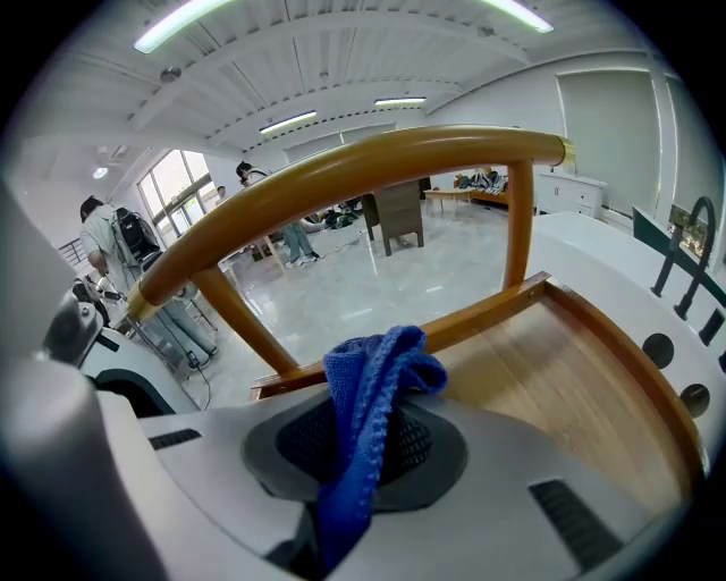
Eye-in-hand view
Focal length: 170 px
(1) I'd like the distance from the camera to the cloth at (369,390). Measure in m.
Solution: Somewhere near 0.067 metres.
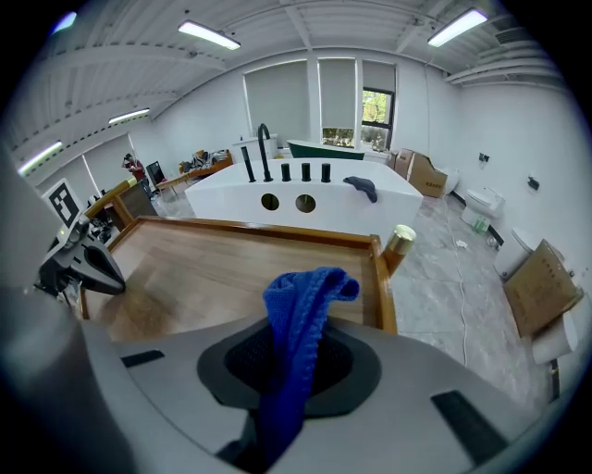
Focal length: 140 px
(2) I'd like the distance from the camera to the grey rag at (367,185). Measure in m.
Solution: Somewhere near 0.557 metres.
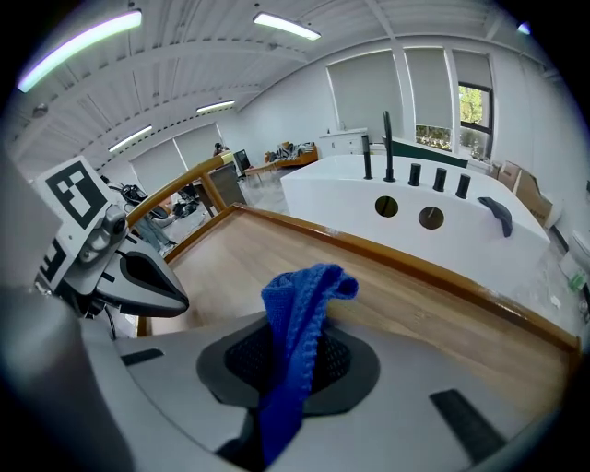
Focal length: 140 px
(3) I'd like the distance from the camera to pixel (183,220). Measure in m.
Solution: Somewhere near 3.033 metres.
